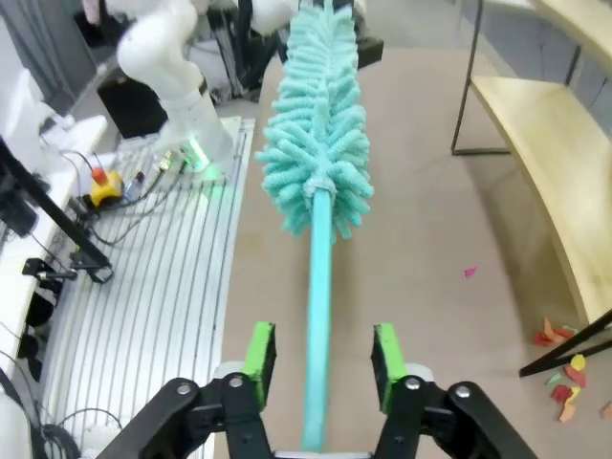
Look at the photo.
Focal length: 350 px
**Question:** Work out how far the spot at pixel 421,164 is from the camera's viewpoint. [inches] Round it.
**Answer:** About 21 in.

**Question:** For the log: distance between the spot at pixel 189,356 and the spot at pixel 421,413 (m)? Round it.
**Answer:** Around 0.62 m, point to point.

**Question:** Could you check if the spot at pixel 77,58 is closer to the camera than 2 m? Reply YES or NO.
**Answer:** NO

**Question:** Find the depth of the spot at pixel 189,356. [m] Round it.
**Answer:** 0.63 m, roughly.

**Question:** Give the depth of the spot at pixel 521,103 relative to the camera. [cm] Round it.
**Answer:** Its depth is about 35 cm.

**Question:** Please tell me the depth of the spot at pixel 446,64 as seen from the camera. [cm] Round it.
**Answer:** Roughly 68 cm.

